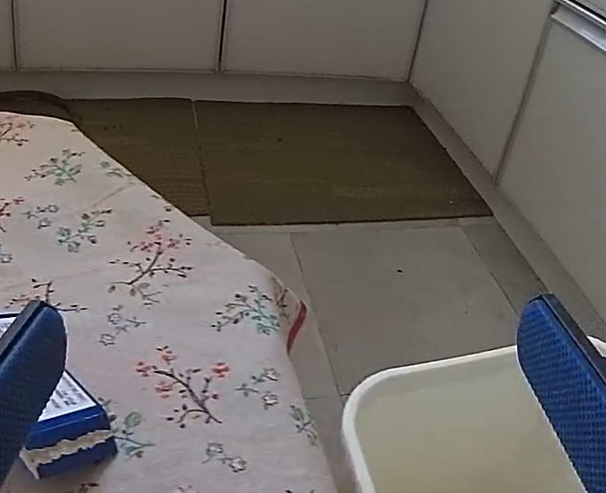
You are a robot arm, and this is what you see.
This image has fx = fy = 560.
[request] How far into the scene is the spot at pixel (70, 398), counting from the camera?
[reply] around 0.271 m
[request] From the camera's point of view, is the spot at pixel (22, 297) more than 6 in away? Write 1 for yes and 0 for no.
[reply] 1
